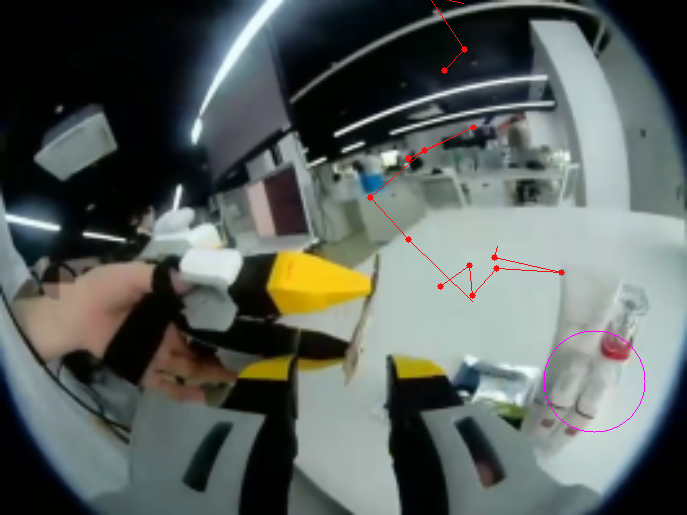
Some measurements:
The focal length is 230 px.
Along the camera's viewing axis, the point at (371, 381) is 12.0 inches out.
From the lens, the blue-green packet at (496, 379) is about 8.5 inches away.
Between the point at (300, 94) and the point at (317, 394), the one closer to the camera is the point at (317, 394).
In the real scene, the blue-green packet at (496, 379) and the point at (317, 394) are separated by 10.3 inches, point to point.
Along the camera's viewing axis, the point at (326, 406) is 11.0 inches out.
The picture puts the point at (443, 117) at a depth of 141.3 inches.
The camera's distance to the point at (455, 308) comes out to 15.6 inches.
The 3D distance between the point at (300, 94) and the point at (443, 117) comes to 110.8 inches.
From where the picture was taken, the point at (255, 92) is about 18.0 inches away.
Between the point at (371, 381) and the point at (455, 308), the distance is 8.6 inches.
